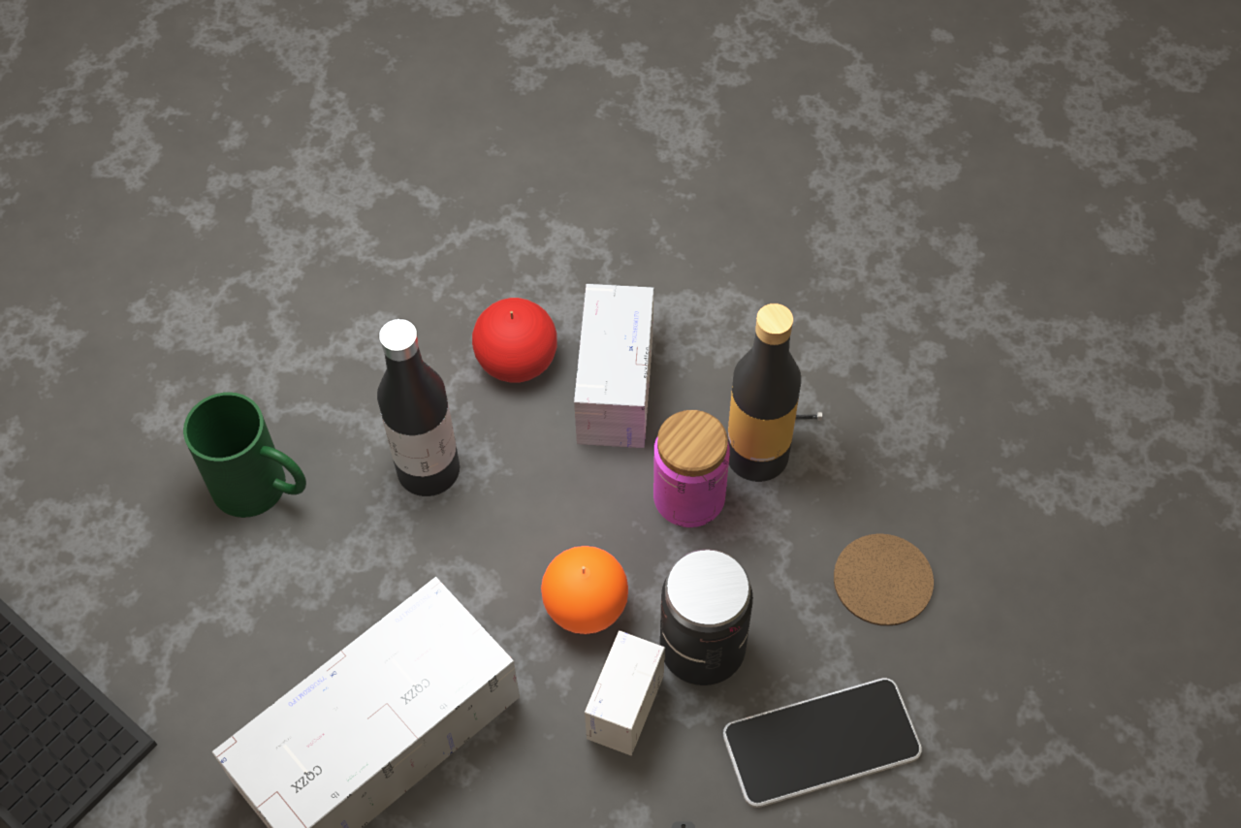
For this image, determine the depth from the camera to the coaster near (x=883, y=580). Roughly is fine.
1.5m
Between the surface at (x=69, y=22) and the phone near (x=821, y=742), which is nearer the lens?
The phone near (x=821, y=742)
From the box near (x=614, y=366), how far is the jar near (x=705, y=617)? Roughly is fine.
0.3m
